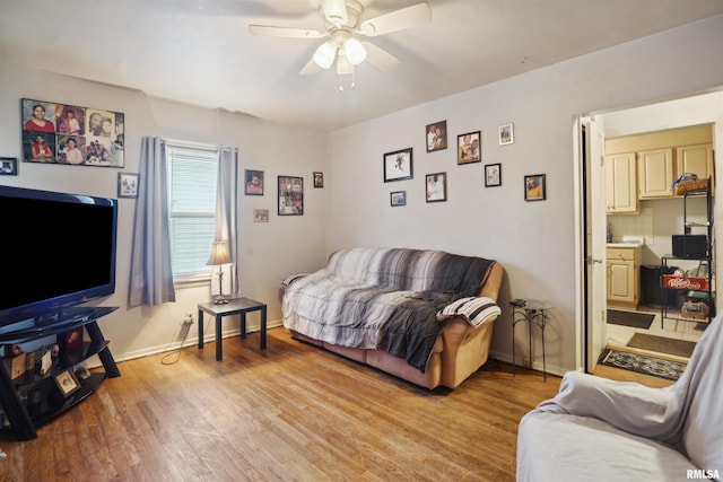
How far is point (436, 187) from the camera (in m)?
3.637
